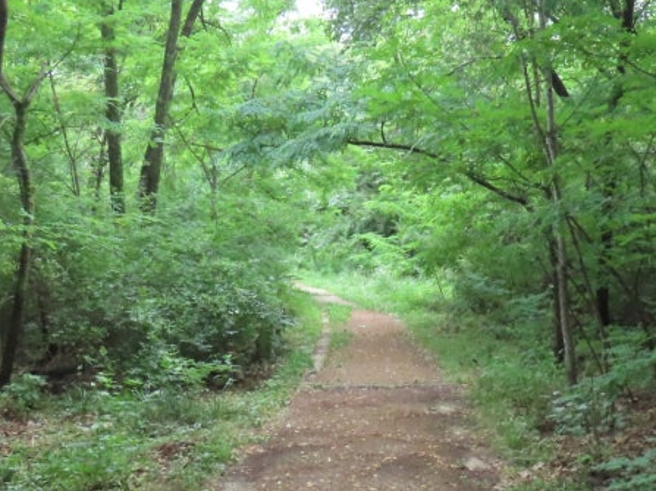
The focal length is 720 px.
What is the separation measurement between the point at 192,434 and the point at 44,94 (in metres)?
8.88

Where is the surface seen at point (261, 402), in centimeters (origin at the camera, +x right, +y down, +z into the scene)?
(-85, 209, 1012)

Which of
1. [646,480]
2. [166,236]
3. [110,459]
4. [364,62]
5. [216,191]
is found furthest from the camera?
[216,191]

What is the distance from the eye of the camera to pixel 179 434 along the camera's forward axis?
8.40 m

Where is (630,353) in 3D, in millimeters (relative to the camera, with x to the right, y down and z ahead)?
(2262, 802, 5273)

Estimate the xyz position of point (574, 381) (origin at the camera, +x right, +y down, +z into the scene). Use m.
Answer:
(2.51, 1.37, 7.24)

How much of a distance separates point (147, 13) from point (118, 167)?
3110mm

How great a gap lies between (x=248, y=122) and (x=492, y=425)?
5556mm

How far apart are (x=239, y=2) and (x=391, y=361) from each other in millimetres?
9208

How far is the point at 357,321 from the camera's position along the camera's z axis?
19.8m

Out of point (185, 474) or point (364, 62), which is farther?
point (364, 62)

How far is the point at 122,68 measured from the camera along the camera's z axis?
1527cm

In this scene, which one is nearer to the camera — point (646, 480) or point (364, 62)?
point (646, 480)

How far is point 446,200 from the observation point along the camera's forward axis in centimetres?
1168

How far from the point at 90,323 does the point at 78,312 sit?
9.8 inches

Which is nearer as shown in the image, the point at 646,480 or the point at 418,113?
the point at 646,480

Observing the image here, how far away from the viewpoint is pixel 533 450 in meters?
7.18

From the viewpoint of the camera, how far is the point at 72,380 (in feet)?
36.7

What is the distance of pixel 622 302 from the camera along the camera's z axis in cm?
912

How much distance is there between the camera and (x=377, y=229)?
29695mm

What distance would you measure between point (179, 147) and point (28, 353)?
221 inches

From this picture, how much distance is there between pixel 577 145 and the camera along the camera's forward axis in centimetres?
582

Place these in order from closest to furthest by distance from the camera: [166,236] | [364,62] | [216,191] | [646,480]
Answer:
[646,480] → [364,62] → [166,236] → [216,191]
